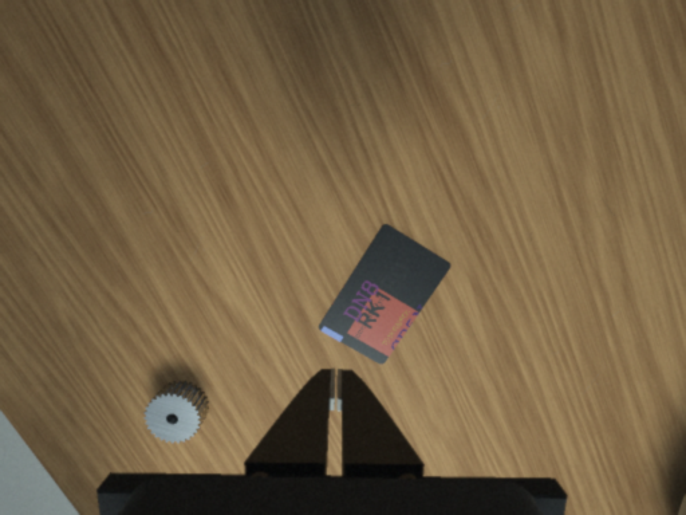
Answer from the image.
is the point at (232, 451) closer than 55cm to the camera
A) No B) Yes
B
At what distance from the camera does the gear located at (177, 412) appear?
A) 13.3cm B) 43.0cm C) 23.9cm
C
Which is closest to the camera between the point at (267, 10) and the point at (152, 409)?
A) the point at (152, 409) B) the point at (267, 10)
B
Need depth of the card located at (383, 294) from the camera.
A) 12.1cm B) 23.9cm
B
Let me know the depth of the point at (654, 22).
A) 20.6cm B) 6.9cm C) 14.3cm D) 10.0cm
A
